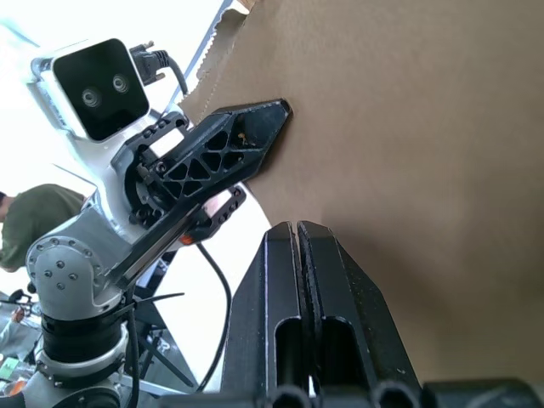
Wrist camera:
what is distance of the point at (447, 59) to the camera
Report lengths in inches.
3.1 inches
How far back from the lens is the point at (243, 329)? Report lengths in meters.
0.061 meters
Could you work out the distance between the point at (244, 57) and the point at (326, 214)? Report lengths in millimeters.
61 millimeters
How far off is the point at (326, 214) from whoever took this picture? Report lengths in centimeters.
11.0 centimeters
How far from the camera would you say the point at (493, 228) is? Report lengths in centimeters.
8.1 centimeters
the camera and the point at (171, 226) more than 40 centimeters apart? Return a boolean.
false
